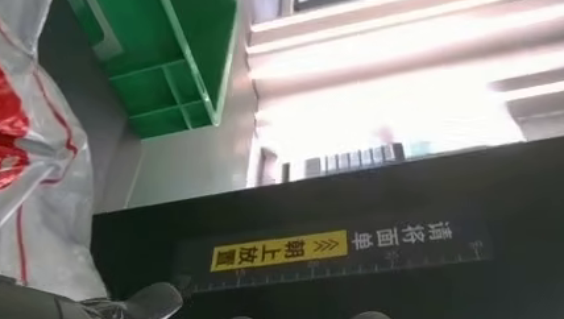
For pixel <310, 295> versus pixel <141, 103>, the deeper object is pixel <141, 103>.
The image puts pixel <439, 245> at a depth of 13.5 in.
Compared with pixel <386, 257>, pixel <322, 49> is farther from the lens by 148.7 in.
